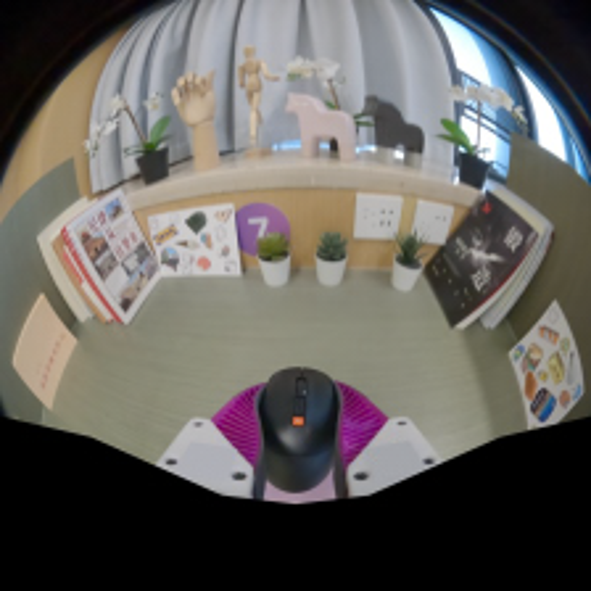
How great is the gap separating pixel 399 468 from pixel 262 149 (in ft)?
1.95

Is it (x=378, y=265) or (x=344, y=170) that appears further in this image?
(x=378, y=265)

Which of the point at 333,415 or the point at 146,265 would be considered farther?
the point at 146,265

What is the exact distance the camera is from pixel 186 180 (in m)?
0.36

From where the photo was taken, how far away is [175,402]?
0.879ft

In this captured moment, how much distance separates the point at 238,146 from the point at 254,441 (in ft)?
2.44

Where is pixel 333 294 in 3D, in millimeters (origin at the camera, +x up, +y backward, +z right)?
(1, -423, 70)

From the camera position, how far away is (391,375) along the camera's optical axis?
292 millimetres

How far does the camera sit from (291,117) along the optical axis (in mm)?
562

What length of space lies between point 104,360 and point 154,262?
259mm

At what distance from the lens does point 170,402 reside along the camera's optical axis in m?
0.27

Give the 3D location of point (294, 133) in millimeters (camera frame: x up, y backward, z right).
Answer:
(510, -599, -6)

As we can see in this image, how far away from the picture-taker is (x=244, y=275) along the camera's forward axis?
0.47 m

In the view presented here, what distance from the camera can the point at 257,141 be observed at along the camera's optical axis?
0.41 m

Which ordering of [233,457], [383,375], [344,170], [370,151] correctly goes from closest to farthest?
[233,457]
[383,375]
[344,170]
[370,151]

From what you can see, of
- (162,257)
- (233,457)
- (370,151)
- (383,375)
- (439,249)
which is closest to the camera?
(233,457)

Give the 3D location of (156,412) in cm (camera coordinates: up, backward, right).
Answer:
(-16.9, -25.1, -19.8)

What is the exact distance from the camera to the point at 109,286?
33.2cm

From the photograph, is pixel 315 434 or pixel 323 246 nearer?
pixel 315 434

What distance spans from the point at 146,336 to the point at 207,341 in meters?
0.13

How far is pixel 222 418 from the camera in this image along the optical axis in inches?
3.99

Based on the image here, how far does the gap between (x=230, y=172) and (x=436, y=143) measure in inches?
28.45

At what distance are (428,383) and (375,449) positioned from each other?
262 mm
